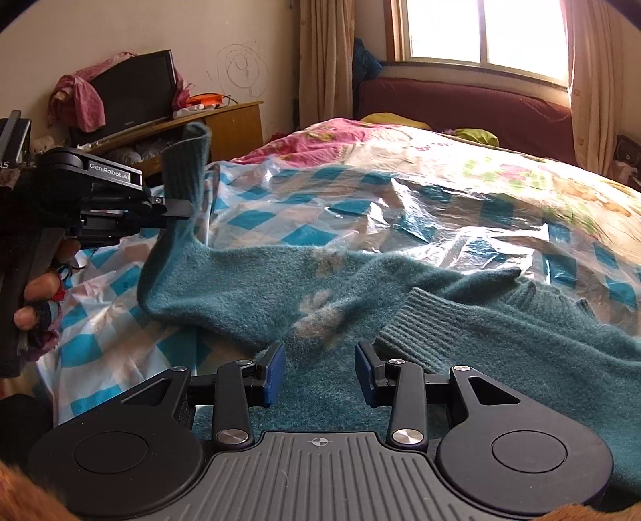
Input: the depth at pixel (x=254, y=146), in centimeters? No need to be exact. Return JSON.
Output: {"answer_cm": 142}
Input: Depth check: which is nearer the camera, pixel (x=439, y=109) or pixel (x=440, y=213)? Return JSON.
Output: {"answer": "pixel (x=440, y=213)"}
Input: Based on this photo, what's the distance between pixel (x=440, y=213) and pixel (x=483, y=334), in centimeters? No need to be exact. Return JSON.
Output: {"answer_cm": 26}
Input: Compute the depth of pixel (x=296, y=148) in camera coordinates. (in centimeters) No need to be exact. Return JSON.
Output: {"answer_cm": 86}
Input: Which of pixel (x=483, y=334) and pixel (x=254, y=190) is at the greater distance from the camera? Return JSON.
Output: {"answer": "pixel (x=254, y=190)"}
